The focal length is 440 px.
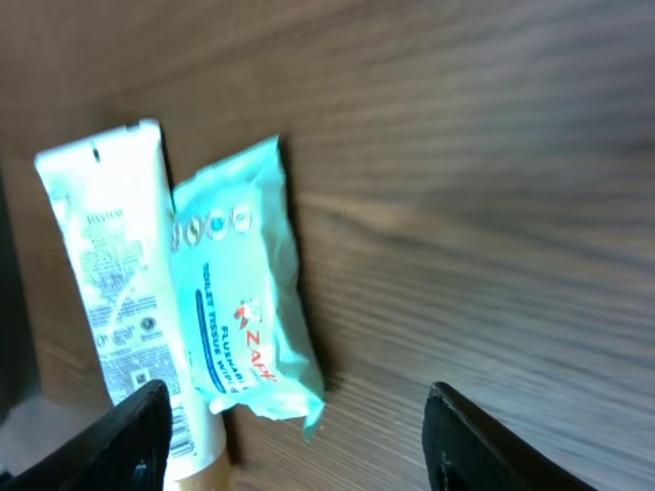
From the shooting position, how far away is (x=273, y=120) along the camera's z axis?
19.2 cm

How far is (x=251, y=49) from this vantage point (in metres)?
0.189

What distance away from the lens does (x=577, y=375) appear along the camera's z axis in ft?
0.502

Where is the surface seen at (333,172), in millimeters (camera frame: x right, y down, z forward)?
(2, -30, 182)

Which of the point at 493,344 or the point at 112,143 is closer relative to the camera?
the point at 493,344

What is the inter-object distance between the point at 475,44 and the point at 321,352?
141 mm

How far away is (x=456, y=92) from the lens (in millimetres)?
150

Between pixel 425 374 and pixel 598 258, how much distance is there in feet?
0.254

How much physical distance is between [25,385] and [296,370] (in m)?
0.375

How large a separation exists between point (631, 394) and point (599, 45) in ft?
0.349

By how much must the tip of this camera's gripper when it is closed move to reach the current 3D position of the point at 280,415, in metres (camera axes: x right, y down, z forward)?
(-0.014, 0.042, 0.103)

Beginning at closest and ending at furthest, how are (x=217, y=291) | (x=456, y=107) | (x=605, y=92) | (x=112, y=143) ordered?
(x=605, y=92)
(x=456, y=107)
(x=217, y=291)
(x=112, y=143)

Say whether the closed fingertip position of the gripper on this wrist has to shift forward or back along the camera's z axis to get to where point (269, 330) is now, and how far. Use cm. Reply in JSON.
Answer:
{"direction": "forward", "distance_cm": 8.4}

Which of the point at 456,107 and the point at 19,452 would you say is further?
the point at 19,452

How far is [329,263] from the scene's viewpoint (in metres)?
0.195

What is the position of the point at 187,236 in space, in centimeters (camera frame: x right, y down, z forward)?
(-6.5, -0.4, 20.1)

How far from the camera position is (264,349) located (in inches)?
7.07

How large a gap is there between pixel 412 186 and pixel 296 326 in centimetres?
7.5

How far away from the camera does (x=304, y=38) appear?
6.87 inches

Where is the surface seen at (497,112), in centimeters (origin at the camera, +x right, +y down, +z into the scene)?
(5.4, -4.3, 14.6)

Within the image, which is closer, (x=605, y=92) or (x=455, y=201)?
(x=605, y=92)

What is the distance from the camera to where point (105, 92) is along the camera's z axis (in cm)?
24.8

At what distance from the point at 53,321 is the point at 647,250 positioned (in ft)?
1.310

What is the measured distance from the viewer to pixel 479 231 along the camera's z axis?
6.22 inches

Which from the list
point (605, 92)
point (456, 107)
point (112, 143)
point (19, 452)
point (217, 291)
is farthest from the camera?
point (19, 452)

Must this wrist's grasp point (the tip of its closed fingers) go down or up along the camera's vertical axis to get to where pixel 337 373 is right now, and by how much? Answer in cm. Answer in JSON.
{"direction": "down", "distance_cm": 2.5}

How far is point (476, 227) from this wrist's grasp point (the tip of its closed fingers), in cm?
9.6
